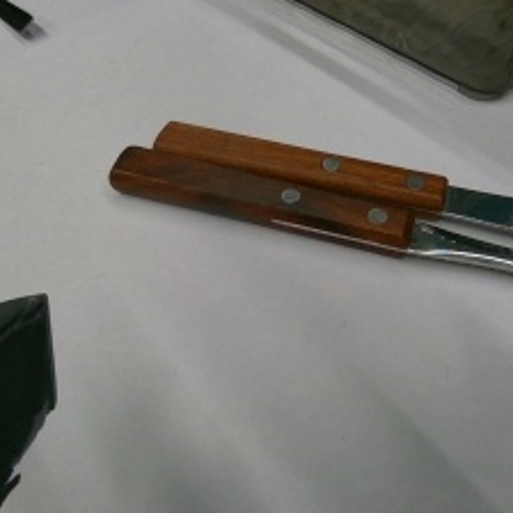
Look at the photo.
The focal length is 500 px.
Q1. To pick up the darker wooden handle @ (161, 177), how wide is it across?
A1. 1.4 centimetres.

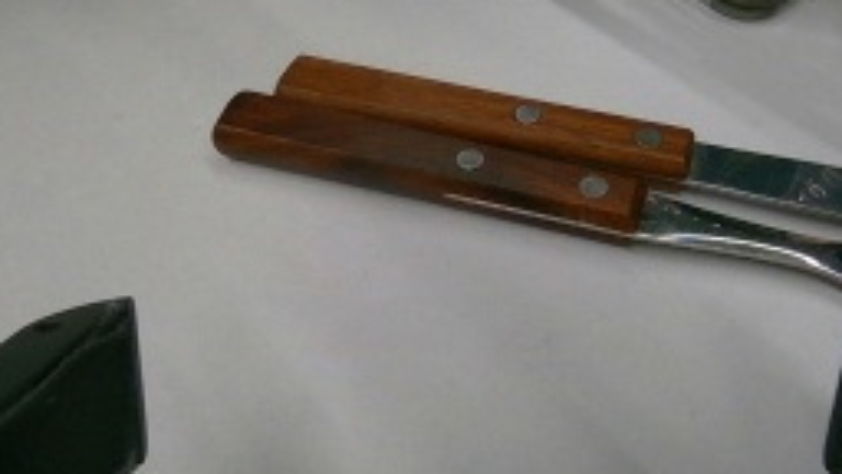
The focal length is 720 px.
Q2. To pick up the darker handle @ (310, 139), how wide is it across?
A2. 1.5 centimetres.

